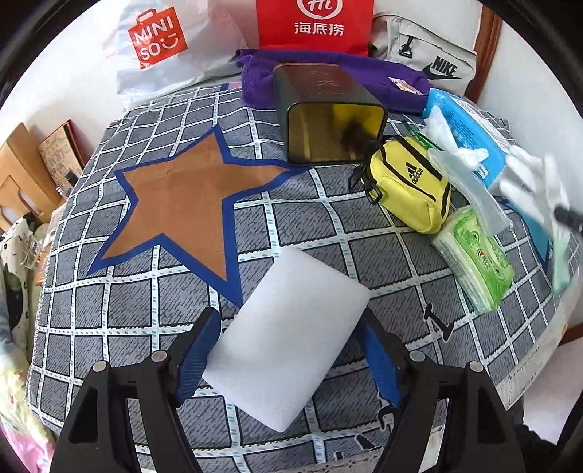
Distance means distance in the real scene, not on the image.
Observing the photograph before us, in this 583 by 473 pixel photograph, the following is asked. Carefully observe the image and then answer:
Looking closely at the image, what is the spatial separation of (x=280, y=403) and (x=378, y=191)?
135 mm

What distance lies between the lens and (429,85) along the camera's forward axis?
0.888 ft

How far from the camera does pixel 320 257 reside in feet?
0.449

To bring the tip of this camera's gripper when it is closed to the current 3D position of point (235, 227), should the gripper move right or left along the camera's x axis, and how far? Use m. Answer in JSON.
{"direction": "left", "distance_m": 0.035}

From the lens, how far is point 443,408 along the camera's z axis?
0.088m

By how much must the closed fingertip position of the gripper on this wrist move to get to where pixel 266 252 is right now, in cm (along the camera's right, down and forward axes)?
(-1.3, -3.5, 0.8)

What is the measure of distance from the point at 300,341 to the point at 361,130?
6.19 inches

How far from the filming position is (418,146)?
16.4cm

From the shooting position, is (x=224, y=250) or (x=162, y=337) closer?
(x=162, y=337)

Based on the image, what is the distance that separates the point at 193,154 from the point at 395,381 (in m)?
0.226

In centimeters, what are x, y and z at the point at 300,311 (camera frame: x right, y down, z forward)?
(0.5, 2.5, 9.4)

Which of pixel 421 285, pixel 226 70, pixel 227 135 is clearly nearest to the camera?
pixel 421 285

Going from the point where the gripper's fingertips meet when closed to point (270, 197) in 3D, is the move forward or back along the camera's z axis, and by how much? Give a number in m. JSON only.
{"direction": "forward", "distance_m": 0.030}

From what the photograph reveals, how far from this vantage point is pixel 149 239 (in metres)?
0.144

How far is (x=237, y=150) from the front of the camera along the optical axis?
18.7 centimetres

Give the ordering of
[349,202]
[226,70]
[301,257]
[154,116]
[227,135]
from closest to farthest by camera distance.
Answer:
[301,257]
[349,202]
[227,135]
[154,116]
[226,70]

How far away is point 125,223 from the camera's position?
0.494 ft

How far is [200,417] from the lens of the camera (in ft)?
0.306

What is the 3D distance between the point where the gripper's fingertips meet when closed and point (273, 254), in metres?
0.036

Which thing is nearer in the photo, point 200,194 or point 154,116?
point 200,194

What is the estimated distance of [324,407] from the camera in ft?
0.324

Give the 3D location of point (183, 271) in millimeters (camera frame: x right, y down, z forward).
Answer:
(-67, 12, 134)

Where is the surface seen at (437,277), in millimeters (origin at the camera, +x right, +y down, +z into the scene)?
(105, 17, 132)

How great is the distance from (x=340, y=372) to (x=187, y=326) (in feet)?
0.299

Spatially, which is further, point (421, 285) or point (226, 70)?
point (226, 70)

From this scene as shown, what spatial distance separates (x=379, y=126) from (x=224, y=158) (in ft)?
0.444
